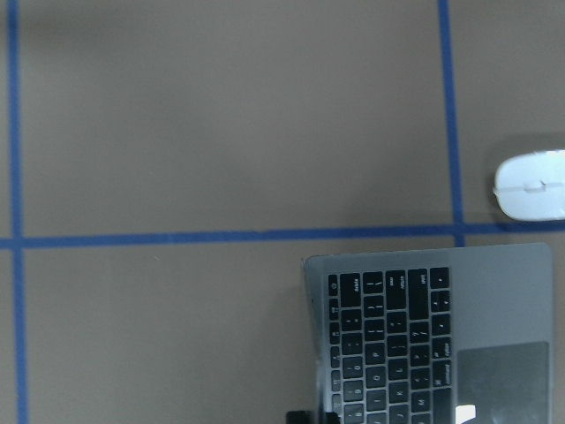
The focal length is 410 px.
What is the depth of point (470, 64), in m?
0.382
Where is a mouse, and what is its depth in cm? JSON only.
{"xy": [528, 190], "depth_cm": 36.1}
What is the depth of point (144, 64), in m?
0.374
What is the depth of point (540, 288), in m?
0.289
